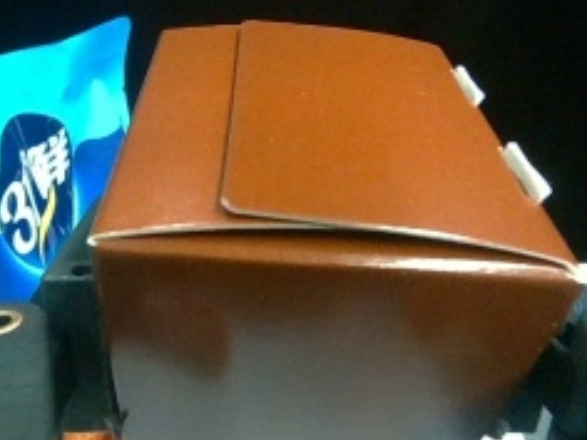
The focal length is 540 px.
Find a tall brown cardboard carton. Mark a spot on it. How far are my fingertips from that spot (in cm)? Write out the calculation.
Where the fingertips would meet: at (279, 218), depth ≈ 11.2 cm
Tall brown cardboard carton: at (339, 289), depth ≈ 6.2 cm
Ahead = object depth - fingertip depth = 6.2 - 11.2 = -5.0 cm
Right of the fingertips ≈ 0.3 cm
Down from the fingertips ≈ 0.7 cm
Distance = √(ahead² + right² + down²) = √((-5.0)² + 0.3² + 0.7²) = 5.1 cm
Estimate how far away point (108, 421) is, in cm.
8.3
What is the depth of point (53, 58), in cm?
21.4
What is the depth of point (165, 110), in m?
0.082
